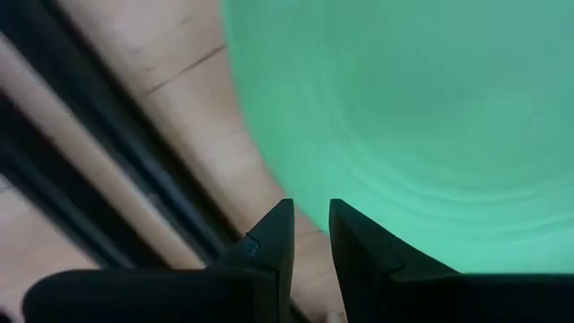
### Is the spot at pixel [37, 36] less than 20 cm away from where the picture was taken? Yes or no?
yes

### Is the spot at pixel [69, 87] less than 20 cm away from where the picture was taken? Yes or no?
yes

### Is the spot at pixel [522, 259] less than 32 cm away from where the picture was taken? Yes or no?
yes

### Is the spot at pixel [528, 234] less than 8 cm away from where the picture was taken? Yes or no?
no

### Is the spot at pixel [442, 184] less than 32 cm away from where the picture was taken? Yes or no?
yes

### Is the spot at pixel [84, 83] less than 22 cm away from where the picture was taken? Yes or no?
yes

